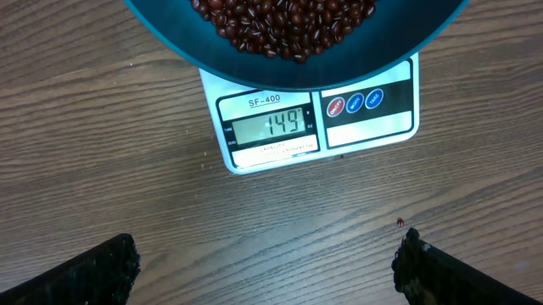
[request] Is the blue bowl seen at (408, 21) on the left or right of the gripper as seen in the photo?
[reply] Right.
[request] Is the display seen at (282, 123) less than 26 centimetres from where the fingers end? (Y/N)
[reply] Y.
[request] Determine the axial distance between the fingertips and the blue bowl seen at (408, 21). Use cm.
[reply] 8.1 centimetres.
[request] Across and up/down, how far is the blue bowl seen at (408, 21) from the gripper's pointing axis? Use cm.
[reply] Right: 6.9 centimetres, up: 7.1 centimetres.
